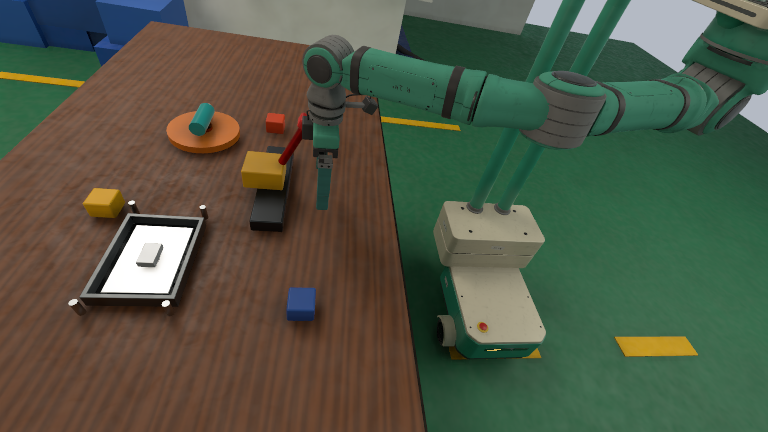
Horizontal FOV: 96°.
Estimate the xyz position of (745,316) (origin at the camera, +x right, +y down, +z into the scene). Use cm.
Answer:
(212.4, 59.0, 205.3)

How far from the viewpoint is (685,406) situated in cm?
159.2

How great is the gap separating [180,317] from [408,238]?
1.472m

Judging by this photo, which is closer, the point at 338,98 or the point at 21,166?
the point at 338,98

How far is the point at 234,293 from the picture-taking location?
0.668 metres

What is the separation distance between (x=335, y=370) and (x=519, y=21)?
589.1 centimetres

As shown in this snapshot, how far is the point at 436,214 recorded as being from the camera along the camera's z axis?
2184mm

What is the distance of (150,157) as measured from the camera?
87.9 cm

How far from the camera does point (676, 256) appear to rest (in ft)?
7.615

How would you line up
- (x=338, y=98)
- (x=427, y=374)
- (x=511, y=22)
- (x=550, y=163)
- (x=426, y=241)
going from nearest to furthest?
(x=338, y=98) → (x=427, y=374) → (x=426, y=241) → (x=550, y=163) → (x=511, y=22)

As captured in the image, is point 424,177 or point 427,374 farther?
point 424,177

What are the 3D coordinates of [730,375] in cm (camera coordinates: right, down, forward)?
(173.6, 79.9, 175.1)

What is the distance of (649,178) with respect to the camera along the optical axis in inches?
117.15

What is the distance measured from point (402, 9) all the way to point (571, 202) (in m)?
2.013

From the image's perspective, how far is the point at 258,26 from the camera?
2841 mm

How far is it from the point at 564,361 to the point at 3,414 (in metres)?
1.841

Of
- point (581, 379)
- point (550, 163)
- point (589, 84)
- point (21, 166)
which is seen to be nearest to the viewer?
point (589, 84)

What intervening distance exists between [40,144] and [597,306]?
2.354 metres

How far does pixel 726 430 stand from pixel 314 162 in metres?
2.113

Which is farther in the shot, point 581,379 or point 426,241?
point 426,241

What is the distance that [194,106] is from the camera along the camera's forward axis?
1.064 m

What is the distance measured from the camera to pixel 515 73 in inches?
162.51

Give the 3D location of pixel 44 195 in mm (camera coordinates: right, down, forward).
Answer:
(-723, -44, 744)
